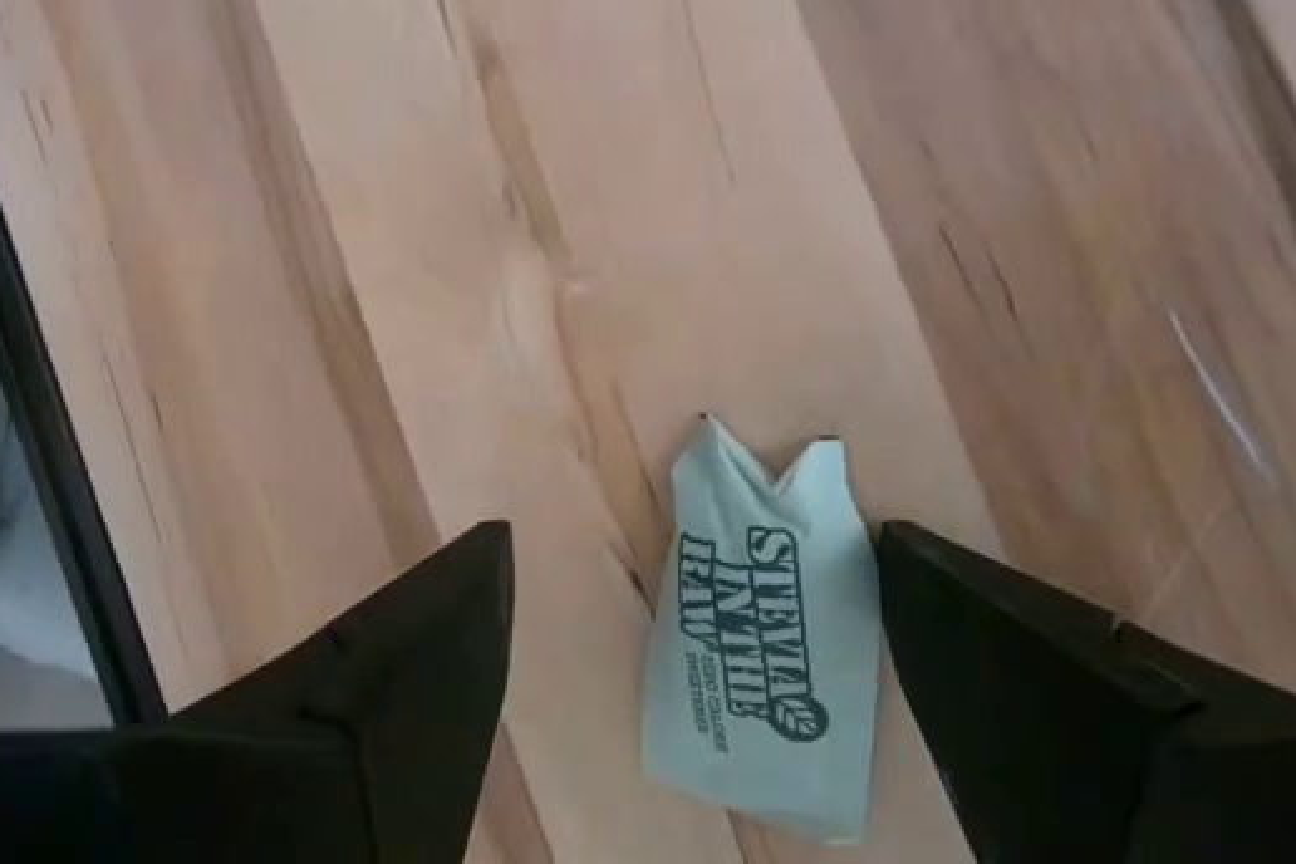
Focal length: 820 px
The true width of the small pale green packet located at (x=764, y=629) is three centimetres.
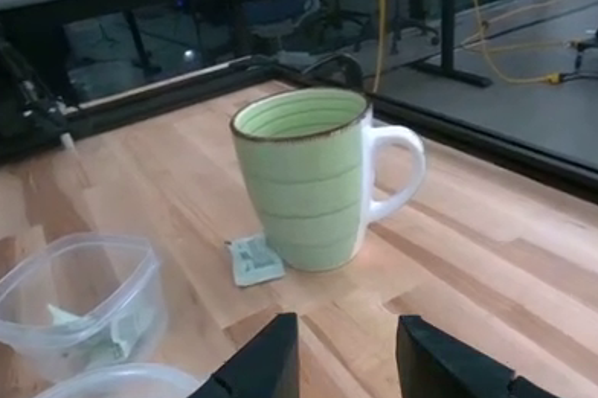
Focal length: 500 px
The true width of the green mug located at (x=310, y=221) is eleven centimetres.
